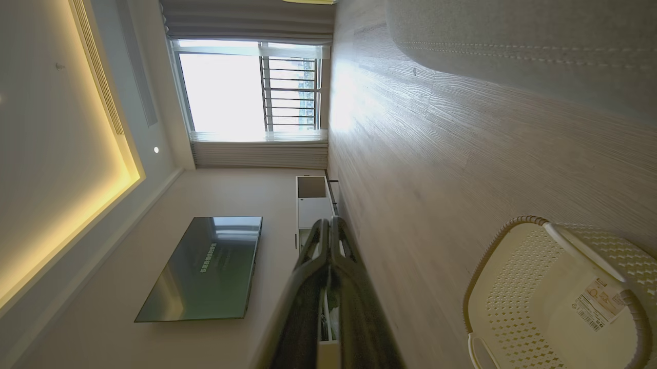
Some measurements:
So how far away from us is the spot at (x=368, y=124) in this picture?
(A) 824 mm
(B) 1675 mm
(B) 1675 mm
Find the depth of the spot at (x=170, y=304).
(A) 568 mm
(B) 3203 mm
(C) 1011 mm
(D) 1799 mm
(D) 1799 mm
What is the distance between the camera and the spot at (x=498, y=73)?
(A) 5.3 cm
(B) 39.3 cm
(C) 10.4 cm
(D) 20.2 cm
(D) 20.2 cm
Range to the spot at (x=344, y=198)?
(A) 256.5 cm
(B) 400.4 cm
(A) 256.5 cm
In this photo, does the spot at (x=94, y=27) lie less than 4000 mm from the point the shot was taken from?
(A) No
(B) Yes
(B) Yes
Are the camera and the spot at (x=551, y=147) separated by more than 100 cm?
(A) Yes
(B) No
(B) No
